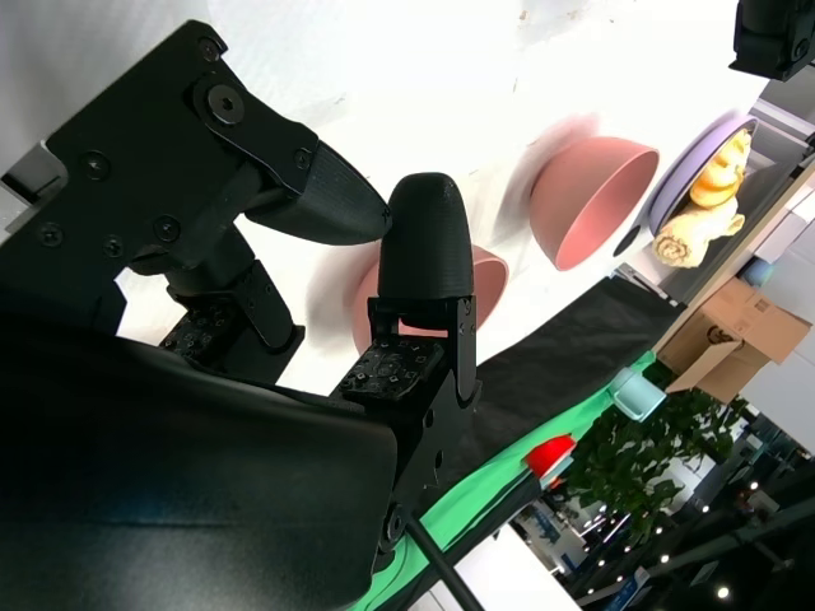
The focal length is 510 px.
Q1. Should the bowl located at [592, 183] be slid right or left to be centred horizontally, assuming the camera doesn't move?
A1. Left.

Q2. To end up at the bowl located at [592, 183], does the black stand pole located at [465, 591] have to move farther from the camera or closer to it?
A2. Closer.

Q3. Is the bowl located at [592, 183] less than 6 centimeters wide from edge to edge? Write 1 for yes and 0 for no.
A3. 0

